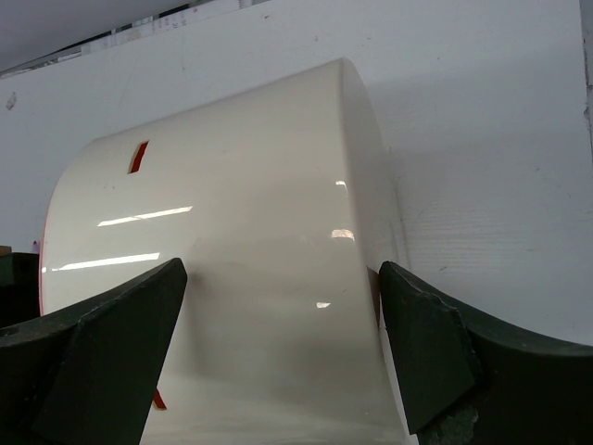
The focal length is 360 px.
From the viewpoint of this photo, point <263, 217> is 14 centimeters away.
Measured from the camera, point <400, 66> is 38 centimeters away.
Comparing point <422, 378> and point <484, 412>, the smaller distance from the camera belongs to point <484, 412>.
The depth of point <422, 314> is 10 centimeters.
From the viewpoint of this photo, point <469, 422> is 7 centimeters away.
In this image, the depth of point <55, 256> is roughly 18 centimeters.
